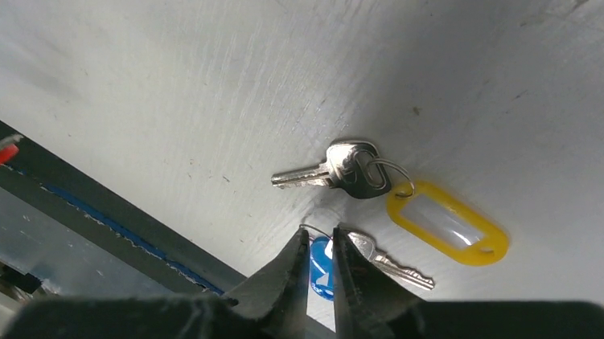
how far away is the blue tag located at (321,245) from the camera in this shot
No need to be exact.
16cm
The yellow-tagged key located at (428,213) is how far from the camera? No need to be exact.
12cm
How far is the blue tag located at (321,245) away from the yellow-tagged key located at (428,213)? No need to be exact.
6cm
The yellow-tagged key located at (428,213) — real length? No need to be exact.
5cm
